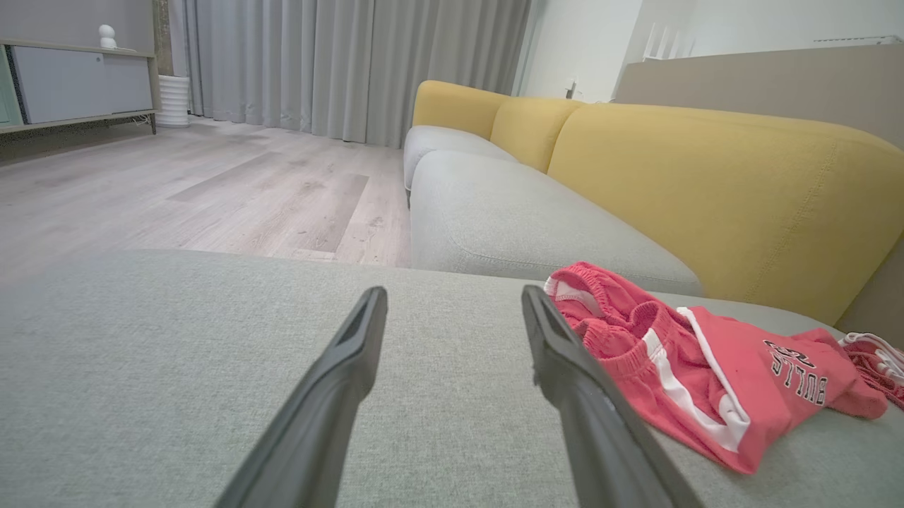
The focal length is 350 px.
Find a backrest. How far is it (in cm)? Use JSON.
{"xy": [764, 195], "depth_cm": 64.8}
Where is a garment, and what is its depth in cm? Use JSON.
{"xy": [723, 382], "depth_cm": 23.9}
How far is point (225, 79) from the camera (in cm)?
303.8
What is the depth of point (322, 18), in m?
2.95
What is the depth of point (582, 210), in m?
0.88
